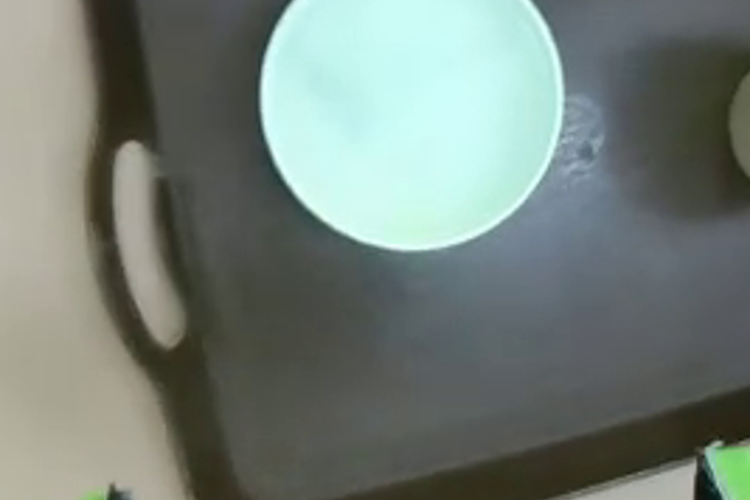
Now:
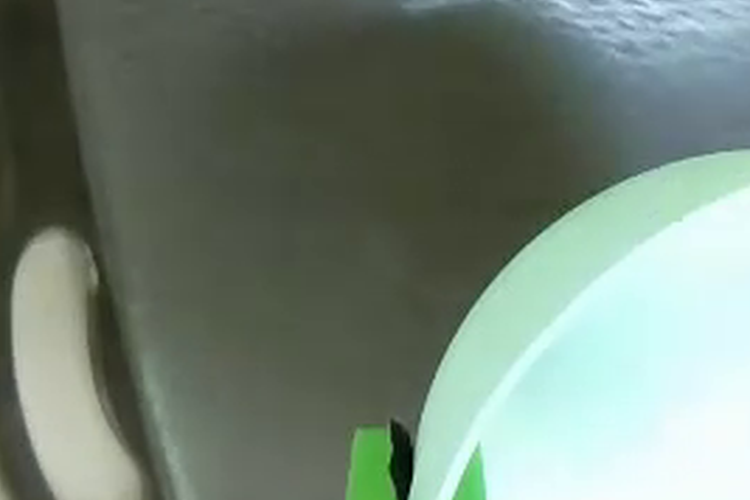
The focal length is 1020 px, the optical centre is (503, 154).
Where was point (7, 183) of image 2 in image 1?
[114, 109]
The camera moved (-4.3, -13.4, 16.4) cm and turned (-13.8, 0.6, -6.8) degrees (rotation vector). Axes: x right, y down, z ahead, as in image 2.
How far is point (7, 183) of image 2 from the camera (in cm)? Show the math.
Match in image 1: (114, 109)
Lens distortion: too large to triangulate
Depth by eye ≈ 20.2 cm
